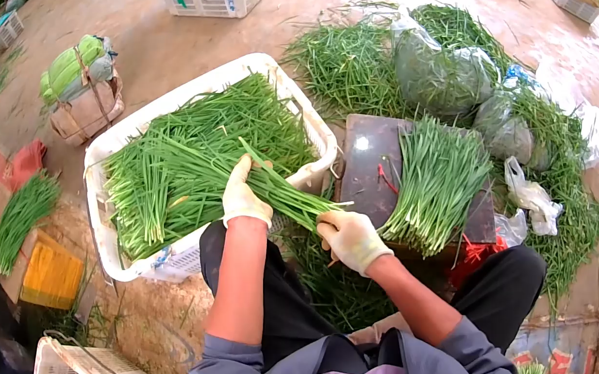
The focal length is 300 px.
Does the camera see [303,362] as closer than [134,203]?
Yes

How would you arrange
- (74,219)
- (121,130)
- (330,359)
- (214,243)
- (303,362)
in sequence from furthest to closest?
(74,219), (121,130), (214,243), (330,359), (303,362)

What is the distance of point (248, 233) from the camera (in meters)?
0.455

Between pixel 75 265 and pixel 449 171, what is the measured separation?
1352mm

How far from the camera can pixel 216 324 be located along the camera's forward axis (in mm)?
415

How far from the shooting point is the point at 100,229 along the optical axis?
2.172 feet

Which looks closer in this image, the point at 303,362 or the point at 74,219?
the point at 303,362

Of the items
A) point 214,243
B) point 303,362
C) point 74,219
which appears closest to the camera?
point 303,362

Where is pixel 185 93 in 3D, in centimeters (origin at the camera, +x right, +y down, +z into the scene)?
(-37.1, -29.5, 87.5)

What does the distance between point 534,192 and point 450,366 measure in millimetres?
924

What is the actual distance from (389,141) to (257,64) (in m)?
0.474

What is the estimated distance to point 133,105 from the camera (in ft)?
4.366

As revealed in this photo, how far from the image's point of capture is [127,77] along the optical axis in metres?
1.414

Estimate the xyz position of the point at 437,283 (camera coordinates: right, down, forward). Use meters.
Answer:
(0.430, 0.313, 0.838)

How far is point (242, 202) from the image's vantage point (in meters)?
0.463

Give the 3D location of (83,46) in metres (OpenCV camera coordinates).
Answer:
(-1.032, -0.634, 1.006)

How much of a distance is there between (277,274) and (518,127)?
99.6cm

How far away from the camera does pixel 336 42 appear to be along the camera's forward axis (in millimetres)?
1286

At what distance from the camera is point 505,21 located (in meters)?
1.481

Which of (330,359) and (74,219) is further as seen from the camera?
(74,219)

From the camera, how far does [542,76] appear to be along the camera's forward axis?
3.796 ft

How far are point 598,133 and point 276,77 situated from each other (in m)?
1.611

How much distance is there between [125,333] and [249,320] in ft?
2.695
